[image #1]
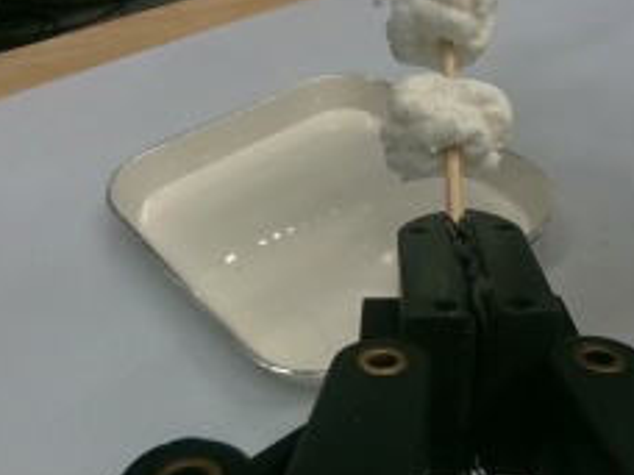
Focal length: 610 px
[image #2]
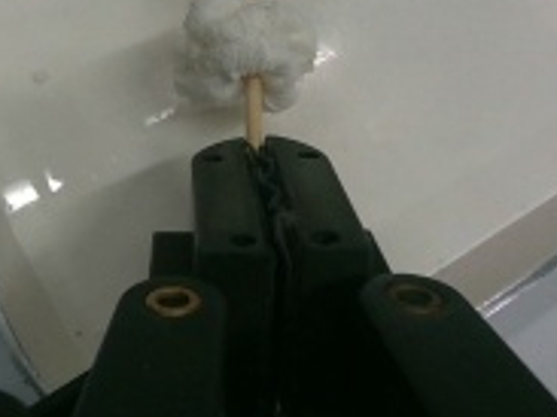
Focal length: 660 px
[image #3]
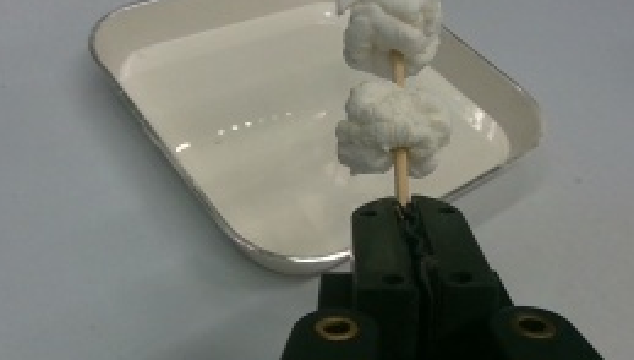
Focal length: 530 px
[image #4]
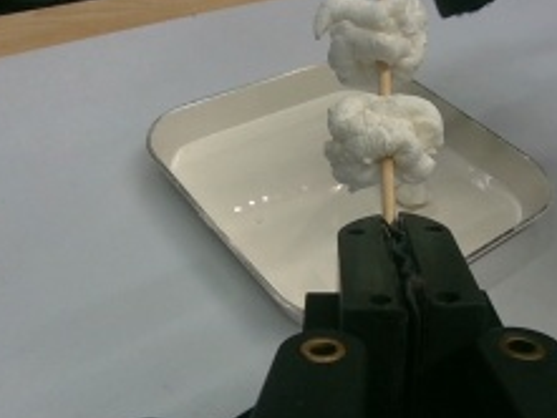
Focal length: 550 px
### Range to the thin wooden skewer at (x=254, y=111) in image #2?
9.9 cm

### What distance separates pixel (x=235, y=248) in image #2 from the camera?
7.8 cm

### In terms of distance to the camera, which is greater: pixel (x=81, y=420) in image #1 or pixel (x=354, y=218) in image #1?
pixel (x=354, y=218) in image #1

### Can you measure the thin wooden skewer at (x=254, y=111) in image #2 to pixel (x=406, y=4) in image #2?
6.4 cm

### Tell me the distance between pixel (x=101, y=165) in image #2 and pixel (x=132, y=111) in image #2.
1.3 cm

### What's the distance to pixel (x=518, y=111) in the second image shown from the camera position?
14.4 cm

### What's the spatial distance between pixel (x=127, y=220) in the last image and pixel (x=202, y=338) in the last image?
7.2 cm

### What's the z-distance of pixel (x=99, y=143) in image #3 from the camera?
21.0 cm

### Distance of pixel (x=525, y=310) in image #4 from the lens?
21.4 cm

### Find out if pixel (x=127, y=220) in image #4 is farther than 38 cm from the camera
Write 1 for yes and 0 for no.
0

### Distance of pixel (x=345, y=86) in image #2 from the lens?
13.6 cm

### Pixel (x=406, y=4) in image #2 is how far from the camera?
14.7 cm

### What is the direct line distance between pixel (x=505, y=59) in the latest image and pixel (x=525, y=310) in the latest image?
22.2 cm

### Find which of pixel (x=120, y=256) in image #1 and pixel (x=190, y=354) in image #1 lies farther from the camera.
pixel (x=120, y=256) in image #1

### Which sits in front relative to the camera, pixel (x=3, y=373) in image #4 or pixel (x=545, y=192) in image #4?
pixel (x=3, y=373) in image #4

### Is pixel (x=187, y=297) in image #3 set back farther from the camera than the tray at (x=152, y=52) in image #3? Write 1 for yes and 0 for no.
0

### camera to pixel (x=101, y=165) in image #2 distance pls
11.8 cm

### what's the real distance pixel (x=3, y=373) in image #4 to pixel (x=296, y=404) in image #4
16.8 cm

